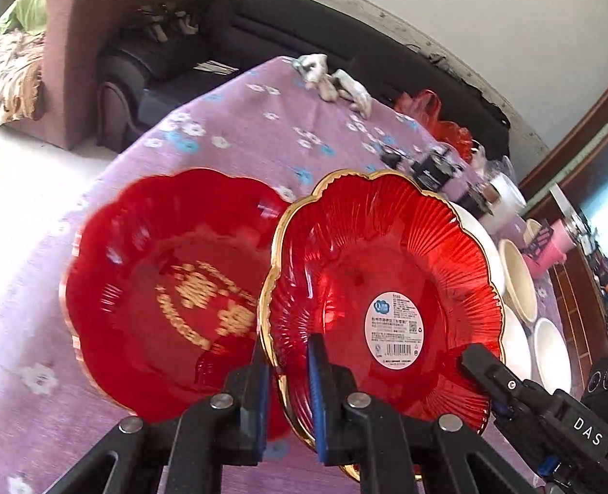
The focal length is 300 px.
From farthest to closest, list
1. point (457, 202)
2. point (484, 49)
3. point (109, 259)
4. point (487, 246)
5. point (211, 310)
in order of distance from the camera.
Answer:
point (484, 49)
point (457, 202)
point (487, 246)
point (211, 310)
point (109, 259)

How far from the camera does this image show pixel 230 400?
7.2 centimetres

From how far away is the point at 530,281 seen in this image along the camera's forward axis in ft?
1.400

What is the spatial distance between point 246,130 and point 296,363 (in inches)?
12.54

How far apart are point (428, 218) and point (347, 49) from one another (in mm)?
1422

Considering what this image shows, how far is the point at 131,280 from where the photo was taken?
0.615 feet

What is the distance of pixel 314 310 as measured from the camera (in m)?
0.135

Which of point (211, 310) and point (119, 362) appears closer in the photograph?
point (119, 362)

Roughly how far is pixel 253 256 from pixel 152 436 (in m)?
0.198

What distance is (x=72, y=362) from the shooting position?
0.461 feet

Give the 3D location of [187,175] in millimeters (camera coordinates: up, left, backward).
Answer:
(58, 92, -220)

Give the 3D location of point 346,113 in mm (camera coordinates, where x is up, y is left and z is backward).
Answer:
(262, -85, -539)

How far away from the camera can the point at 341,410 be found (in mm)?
73

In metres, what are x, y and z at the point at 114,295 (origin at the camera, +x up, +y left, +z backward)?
(-0.031, 0.127, -0.169)

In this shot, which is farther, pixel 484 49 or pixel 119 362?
pixel 484 49

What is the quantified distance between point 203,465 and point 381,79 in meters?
1.547

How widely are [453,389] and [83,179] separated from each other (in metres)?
1.431

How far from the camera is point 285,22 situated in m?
1.158

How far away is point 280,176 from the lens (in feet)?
1.099

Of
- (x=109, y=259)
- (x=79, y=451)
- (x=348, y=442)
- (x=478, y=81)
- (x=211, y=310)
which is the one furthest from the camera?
(x=478, y=81)

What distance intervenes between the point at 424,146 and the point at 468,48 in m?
1.277

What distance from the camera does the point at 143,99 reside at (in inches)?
37.39

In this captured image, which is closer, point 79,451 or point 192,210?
point 79,451
